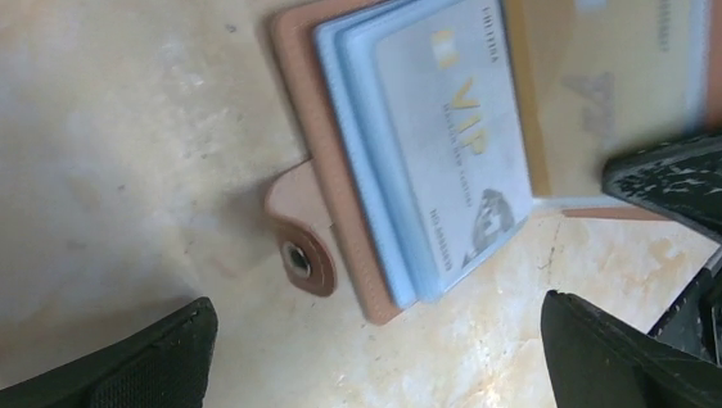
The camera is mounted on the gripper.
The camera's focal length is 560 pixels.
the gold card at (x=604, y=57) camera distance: 18.1 cm
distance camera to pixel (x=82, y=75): 13.3 cm
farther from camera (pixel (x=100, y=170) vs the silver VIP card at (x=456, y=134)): the silver VIP card at (x=456, y=134)
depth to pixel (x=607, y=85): 18.6 cm
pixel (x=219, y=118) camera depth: 15.3 cm
